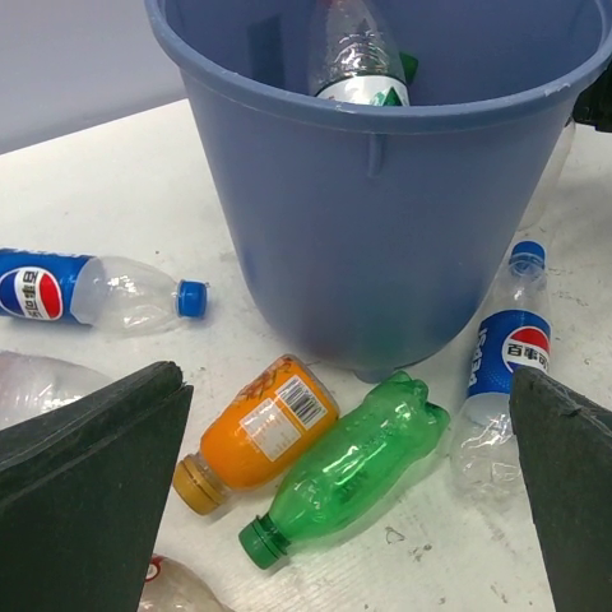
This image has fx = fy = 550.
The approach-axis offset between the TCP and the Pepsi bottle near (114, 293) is 21.7 cm.
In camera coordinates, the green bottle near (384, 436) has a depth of 37.3 cm.
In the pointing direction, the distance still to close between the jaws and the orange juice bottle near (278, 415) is 9.9 cm.
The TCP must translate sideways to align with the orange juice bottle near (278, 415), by 5.3 cm to the left.
